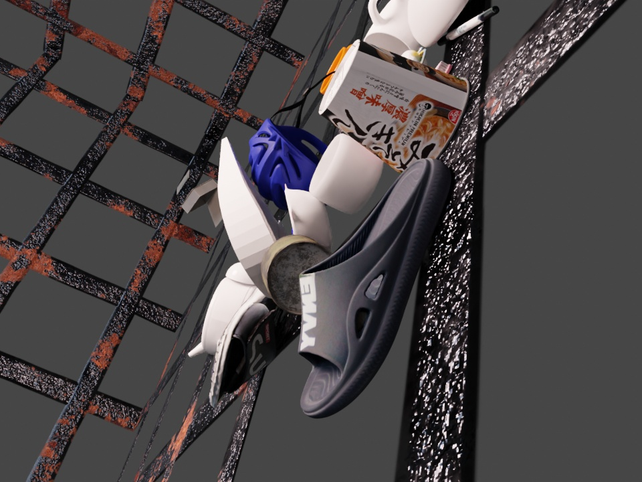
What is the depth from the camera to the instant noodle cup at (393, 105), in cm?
65.7
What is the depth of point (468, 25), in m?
0.716
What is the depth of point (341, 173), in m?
0.790
